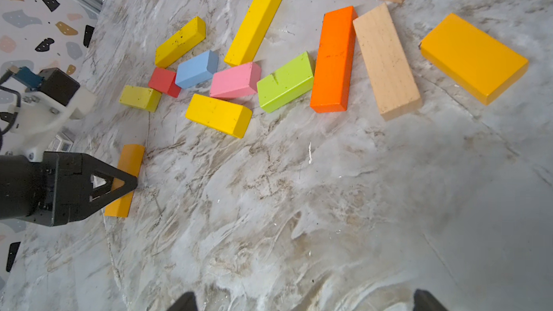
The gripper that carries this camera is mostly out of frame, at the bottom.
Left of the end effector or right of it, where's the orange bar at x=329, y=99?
right

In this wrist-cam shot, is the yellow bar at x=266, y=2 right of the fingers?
no

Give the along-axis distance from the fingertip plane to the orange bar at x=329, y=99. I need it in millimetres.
~151mm

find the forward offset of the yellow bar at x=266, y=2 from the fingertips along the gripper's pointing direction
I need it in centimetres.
~27.2cm

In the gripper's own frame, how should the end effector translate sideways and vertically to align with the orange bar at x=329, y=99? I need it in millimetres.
right: 17mm, up: 28mm

